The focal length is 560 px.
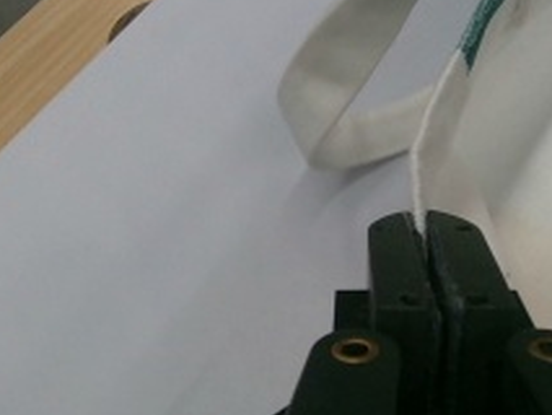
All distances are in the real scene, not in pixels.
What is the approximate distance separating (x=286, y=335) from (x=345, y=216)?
0.172ft

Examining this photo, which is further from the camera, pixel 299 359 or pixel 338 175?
pixel 338 175

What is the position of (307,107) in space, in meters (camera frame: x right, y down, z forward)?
(0.011, -0.034, 0.195)

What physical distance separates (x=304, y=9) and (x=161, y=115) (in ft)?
0.283

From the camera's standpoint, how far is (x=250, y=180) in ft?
0.808

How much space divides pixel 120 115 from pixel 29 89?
87 mm

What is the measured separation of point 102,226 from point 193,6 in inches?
4.94

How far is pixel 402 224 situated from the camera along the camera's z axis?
0.120m

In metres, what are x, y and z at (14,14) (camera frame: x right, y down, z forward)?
(-0.571, -0.427, 1.361)

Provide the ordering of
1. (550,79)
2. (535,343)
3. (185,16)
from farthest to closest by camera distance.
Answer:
1. (185,16)
2. (550,79)
3. (535,343)

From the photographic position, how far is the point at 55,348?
24.0cm

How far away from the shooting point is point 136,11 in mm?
346

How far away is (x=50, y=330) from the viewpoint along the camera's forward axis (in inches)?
9.63

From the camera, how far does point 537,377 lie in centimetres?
6.3

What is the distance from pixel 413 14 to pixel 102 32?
185 millimetres

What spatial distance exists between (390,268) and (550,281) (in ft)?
0.286

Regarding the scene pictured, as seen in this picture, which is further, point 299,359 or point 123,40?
point 123,40

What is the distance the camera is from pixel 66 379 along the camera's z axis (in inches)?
9.16

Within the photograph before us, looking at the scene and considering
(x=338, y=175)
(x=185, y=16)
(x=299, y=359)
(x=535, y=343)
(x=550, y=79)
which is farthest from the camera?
(x=185, y=16)

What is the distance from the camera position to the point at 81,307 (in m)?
0.245

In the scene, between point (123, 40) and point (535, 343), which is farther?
point (123, 40)

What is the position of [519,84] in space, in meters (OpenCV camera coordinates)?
(0.077, -0.039, 0.170)

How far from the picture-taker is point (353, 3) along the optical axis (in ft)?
0.532
